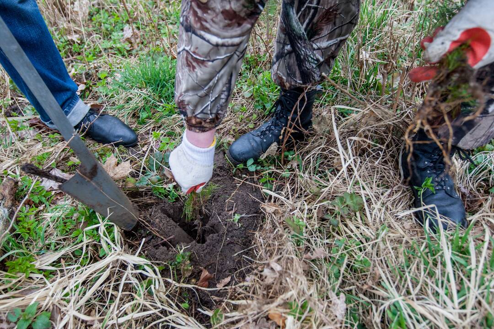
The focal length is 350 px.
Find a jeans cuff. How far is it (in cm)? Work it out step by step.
Position in the image: (73, 112)
Endpoints: (50, 127), (85, 104)
Size in pixels = √((85 - 50)² + (127 - 104)²) = 42 px
True size ≈ 14.8 cm
Depth = focal length × true size / size in pixels = 350 × 14.8 / 42 = 123.3 cm
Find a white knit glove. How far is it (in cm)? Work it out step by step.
Position in the image: (191, 165)
Endpoints: (185, 132), (192, 191)
Size in pixels = √((192 - 185)² + (191 - 132)²) = 59 px
True size ≈ 14.6 cm
Depth = focal length × true size / size in pixels = 350 × 14.6 / 59 = 86.6 cm
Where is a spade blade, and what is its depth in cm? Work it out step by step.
Position in the image: (101, 196)
Endpoints: (74, 175), (136, 221)
Size in pixels = √((136 - 74)² + (221 - 175)²) = 77 px
True size ≈ 19.4 cm
Depth = focal length × true size / size in pixels = 350 × 19.4 / 77 = 88.2 cm
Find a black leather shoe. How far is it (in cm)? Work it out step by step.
Position in the image: (439, 180)
Endpoints: (414, 136), (449, 227)
Size in pixels = √((449 - 414)² + (227 - 136)²) = 97 px
True size ≈ 26.9 cm
Depth = focal length × true size / size in pixels = 350 × 26.9 / 97 = 97.1 cm
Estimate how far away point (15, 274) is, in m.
0.89
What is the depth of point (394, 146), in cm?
109.3
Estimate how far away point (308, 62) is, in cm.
96.4
